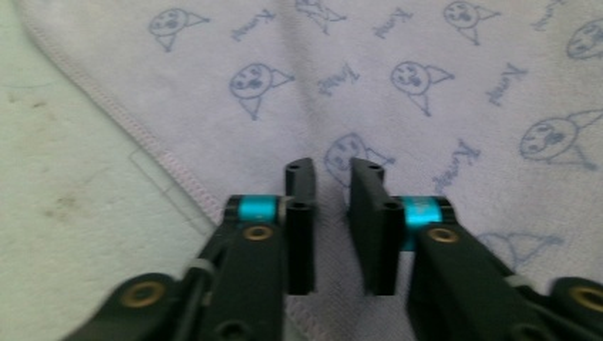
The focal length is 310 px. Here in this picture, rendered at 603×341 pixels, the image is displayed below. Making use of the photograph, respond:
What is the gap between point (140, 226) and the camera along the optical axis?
0.367 feet

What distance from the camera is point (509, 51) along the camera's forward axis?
148 mm

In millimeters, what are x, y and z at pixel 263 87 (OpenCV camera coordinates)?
(-16, -35, 130)

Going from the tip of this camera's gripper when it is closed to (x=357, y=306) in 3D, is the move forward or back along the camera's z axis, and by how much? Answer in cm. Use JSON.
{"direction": "back", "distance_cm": 2.8}

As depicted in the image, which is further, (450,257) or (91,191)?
(91,191)

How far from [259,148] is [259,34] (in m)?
0.074

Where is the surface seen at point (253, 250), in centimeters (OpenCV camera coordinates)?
(-1.0, 1.7, 6.4)

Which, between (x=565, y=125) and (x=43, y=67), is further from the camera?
(x=43, y=67)

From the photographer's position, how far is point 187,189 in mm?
111

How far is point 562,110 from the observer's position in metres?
0.121

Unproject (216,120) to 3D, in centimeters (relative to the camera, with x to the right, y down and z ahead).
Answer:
(-3.2, -1.9, 11.7)

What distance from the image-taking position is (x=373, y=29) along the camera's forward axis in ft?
0.521

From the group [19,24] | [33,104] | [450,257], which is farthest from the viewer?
[19,24]

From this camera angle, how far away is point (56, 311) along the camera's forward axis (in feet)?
0.327

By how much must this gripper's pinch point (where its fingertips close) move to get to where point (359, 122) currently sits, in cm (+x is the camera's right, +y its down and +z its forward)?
(1.3, -2.6, 0.6)

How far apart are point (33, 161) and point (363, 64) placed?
5.74 inches

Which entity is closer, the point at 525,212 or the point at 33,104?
the point at 525,212

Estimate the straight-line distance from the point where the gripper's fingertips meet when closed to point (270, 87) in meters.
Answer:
0.051

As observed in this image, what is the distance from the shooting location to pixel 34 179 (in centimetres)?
12.1

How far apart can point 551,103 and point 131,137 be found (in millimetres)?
174

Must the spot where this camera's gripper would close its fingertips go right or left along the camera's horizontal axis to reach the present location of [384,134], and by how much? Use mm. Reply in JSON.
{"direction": "right", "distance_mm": 22}

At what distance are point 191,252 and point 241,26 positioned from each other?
112 mm

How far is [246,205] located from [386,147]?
2.29 inches

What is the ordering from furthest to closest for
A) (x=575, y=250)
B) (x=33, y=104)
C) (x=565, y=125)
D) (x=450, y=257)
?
(x=33, y=104), (x=565, y=125), (x=575, y=250), (x=450, y=257)

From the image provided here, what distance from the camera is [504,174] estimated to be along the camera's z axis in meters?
0.106

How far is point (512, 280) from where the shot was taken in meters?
0.059

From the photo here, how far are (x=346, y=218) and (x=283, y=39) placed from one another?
0.324ft
